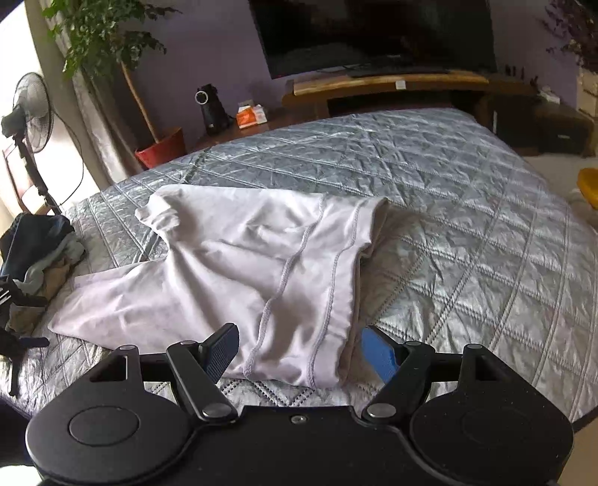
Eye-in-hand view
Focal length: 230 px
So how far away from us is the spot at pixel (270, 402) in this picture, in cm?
16 centimetres
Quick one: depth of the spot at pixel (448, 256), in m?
0.21 metres
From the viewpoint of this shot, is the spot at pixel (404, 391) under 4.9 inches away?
yes
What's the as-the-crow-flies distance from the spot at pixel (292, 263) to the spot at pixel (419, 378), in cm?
18 centimetres
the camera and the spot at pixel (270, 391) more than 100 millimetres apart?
yes
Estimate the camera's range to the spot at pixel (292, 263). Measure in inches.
9 inches
